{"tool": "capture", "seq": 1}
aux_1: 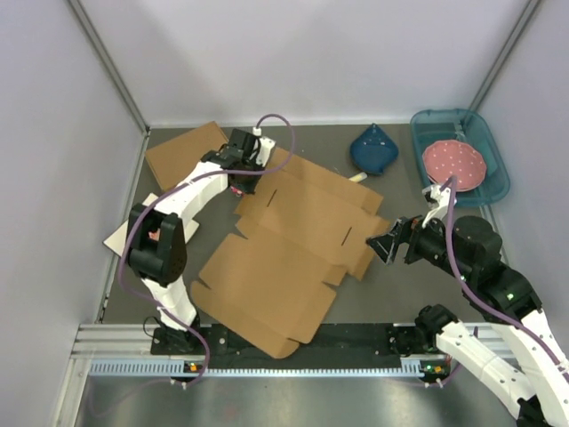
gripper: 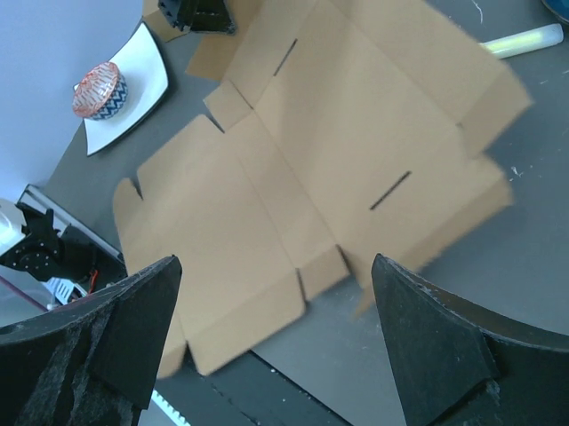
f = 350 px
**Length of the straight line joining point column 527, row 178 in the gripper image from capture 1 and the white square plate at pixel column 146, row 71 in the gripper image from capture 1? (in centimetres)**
63.9

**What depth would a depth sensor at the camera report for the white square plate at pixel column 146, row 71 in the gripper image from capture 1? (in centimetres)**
65.6

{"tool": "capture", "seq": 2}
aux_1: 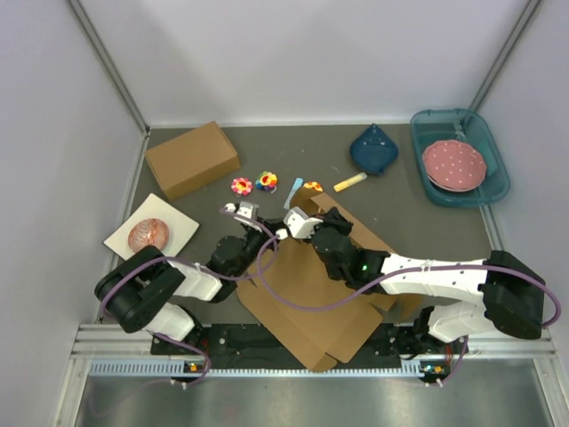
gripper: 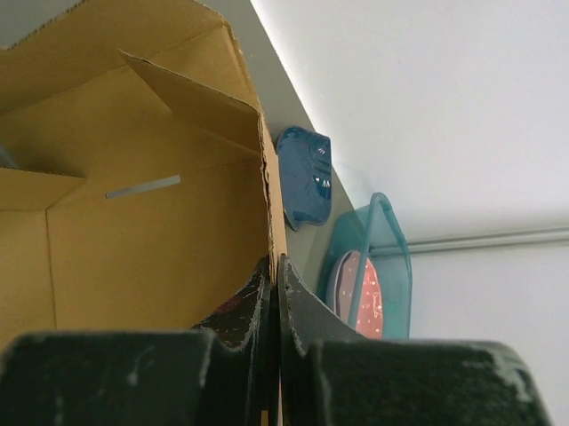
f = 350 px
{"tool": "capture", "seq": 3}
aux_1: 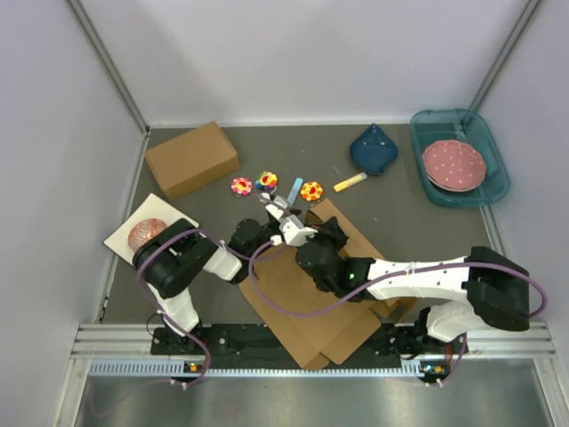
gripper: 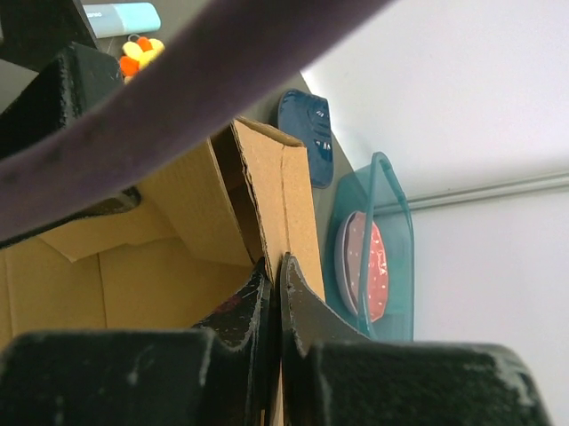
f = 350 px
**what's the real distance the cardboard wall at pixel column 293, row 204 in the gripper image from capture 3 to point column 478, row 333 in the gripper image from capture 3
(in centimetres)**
57.2

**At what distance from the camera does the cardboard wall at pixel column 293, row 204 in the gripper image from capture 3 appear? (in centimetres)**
15.7

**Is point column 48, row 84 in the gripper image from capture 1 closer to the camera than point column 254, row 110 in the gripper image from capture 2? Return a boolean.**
False

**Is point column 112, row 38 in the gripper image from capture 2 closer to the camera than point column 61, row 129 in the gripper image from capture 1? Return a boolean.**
True

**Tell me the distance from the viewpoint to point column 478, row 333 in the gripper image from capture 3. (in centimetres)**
58.2

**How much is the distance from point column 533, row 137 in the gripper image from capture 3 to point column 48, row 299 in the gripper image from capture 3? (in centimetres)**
74.5

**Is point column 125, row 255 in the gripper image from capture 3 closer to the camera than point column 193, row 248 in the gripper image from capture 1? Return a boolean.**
True

